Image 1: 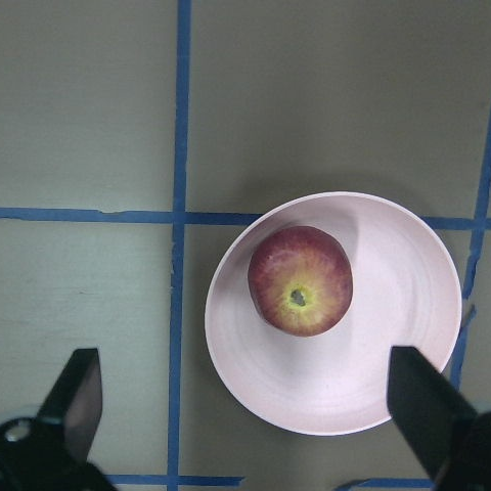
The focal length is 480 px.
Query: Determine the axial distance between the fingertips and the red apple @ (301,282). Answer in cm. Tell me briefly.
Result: About 15.9 cm along the axis.
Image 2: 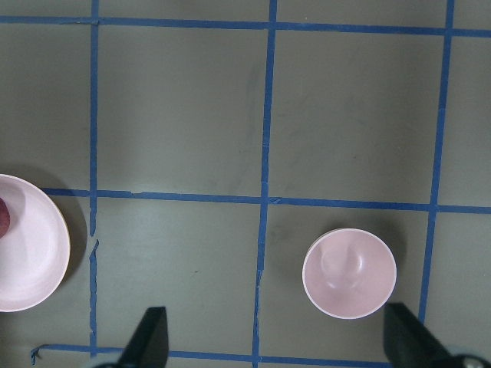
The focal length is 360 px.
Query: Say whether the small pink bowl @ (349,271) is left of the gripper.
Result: No.
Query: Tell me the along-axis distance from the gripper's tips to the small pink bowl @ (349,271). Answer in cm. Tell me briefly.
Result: About 34.3 cm.
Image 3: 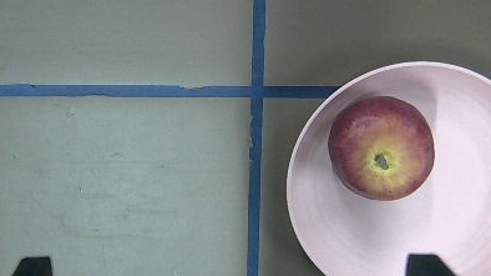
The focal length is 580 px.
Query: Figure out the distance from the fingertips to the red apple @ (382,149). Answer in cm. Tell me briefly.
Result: Something like 28.2 cm.
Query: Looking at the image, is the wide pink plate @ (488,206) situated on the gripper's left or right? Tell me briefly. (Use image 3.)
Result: From what I can see, right.
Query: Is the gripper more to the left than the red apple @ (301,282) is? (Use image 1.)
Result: Yes.
